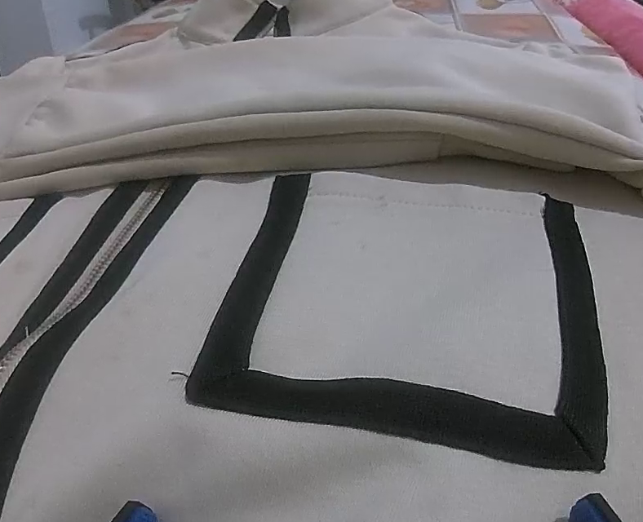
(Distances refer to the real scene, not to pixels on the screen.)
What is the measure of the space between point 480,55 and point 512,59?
0.068ft

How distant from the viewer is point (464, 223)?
0.18m

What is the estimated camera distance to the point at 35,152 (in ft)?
0.78

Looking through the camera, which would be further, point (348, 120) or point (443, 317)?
point (348, 120)

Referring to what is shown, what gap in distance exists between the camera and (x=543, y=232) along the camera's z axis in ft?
0.57

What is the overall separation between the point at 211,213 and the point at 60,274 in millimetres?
65

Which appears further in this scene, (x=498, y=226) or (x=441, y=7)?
(x=441, y=7)

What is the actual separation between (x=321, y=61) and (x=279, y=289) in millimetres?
206

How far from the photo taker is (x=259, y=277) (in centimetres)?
16.2

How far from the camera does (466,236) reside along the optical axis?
0.17 metres

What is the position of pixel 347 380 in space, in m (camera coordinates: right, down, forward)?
(0.007, 0.031, 0.127)

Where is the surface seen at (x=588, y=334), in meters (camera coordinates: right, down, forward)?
(0.080, 0.019, 0.135)

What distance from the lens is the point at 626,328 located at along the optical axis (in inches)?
5.33

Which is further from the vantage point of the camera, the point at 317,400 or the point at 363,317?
the point at 363,317

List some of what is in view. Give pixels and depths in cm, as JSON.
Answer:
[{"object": "cream zip-up jacket", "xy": [383, 482], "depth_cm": 10.5}, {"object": "black-outlined pocket", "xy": [408, 319], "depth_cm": 14.3}]

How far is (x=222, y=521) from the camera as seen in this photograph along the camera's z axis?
0.326ft

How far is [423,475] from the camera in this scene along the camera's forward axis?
0.345ft

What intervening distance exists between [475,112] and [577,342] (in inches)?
4.28
